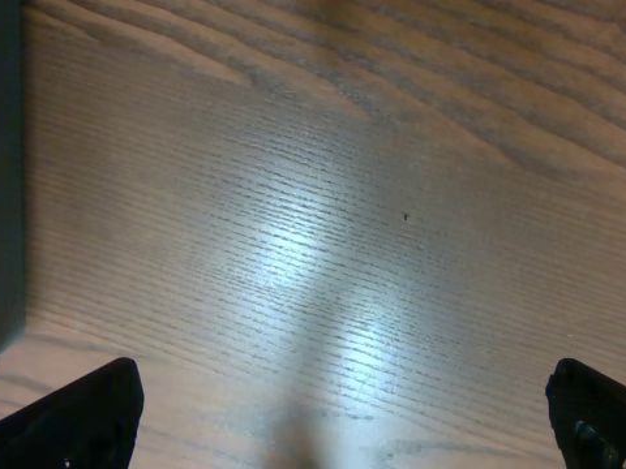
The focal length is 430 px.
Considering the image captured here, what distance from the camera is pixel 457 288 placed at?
23.2cm

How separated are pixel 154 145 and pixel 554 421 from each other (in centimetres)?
20.9

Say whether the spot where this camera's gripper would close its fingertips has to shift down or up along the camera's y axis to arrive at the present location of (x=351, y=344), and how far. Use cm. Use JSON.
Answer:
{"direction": "down", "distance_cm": 3.3}

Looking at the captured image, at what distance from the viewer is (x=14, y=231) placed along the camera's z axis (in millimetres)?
238

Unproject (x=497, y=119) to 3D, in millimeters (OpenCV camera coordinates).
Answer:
(88, -55, 195)

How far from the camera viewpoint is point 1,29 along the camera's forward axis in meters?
0.189

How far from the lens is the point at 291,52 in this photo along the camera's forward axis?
7.76 inches

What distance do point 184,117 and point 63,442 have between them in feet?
0.555

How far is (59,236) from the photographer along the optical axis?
252 millimetres

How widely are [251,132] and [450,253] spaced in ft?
0.400

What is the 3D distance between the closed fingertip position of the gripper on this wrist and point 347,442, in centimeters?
22.2

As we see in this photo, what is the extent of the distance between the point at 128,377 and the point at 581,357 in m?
0.249

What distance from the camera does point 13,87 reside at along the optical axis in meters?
0.209

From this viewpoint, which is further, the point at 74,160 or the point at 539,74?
the point at 74,160

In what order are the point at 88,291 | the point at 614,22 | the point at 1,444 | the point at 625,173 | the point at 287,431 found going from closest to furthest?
the point at 1,444 < the point at 614,22 < the point at 625,173 < the point at 88,291 < the point at 287,431

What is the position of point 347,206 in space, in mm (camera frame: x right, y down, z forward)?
(19, -15, 222)

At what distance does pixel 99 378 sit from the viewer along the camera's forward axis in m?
0.087

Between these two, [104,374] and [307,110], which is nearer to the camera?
[104,374]

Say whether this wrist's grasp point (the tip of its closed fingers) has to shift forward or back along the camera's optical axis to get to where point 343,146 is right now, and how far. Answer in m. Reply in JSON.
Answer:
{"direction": "forward", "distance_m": 0.115}

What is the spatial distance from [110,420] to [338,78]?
16.5 centimetres

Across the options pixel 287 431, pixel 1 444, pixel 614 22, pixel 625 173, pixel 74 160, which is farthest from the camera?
pixel 287 431

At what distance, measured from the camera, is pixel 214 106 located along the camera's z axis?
21.2 cm

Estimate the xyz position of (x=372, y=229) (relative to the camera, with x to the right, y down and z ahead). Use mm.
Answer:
(32, -2, 225)

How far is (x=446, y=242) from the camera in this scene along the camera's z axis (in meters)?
0.222

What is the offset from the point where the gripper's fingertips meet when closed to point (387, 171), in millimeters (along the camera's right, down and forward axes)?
(33, -66, 117)

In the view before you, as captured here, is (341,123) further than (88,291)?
No

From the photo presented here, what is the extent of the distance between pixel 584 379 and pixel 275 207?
0.172 metres
